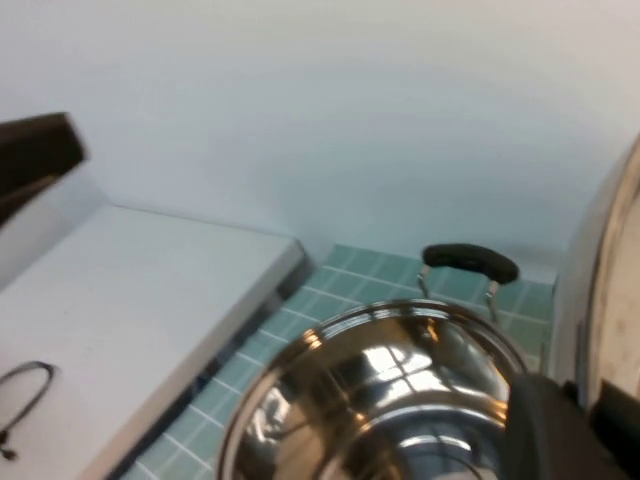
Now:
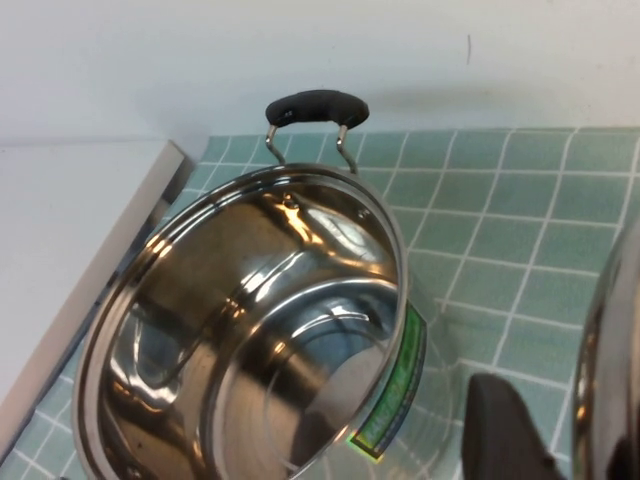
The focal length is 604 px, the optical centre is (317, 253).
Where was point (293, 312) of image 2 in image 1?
[403, 424]
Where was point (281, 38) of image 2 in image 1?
[433, 184]
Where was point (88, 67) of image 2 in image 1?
[248, 169]
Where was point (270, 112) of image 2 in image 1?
[426, 254]
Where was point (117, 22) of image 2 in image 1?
[290, 142]
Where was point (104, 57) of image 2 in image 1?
[266, 165]
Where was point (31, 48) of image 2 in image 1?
[204, 144]
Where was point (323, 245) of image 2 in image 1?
[444, 372]
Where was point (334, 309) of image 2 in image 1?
[441, 432]
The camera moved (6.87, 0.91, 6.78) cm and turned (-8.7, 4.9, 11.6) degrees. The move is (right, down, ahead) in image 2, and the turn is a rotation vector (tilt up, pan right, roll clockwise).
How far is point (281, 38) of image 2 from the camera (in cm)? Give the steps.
Same point in image 1: (433, 184)
Lens distortion: small
Corrected for the turn = (433, 184) rotated by (8.7, -4.9, -11.6) degrees = (357, 73)
Parallax in x = 357 - 281 = 76 px
Pixels from centre = 357 - 317 = 40 px
Depth = (focal length * move right - pixels from centre * move ahead) / parallax = (604 * 6.87 - 40 * 6.78) / 76 = (4149.48 - 271.2) / 76 = 3878.28 / 76 = 51.0 cm
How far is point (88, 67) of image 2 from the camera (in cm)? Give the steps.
Same point in image 1: (248, 169)
Lens distortion: small
Corrected for the turn = (248, 169) rotated by (8.7, -4.9, -11.6) degrees = (166, 93)
Parallax in x = 166 - 88 = 78 px
Pixels from centre = 166 - 317 = -151 px
Depth = (focal length * move right - pixels from centre * move ahead) / parallax = (604 * 6.87 - (-151) * 6.78) / 78 = (4149.48 - (-1023.78)) / 78 = 5173.26 / 78 = 66.3 cm
